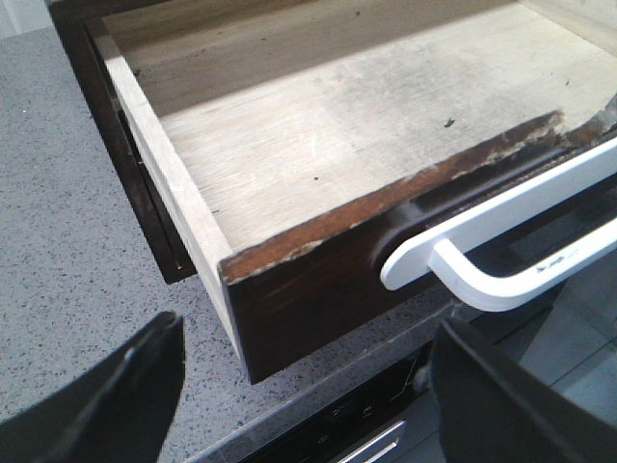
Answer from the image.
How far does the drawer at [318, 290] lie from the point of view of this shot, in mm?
The drawer at [318, 290] sits about 162 mm away.
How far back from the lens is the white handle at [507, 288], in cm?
Close to 16.2 cm.
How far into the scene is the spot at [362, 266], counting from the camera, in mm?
Roughly 165 mm from the viewpoint.
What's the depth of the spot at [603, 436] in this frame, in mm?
Depth: 68 mm.
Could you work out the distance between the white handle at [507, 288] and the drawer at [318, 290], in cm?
It's about 6.4 cm.
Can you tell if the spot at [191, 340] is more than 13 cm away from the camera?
yes
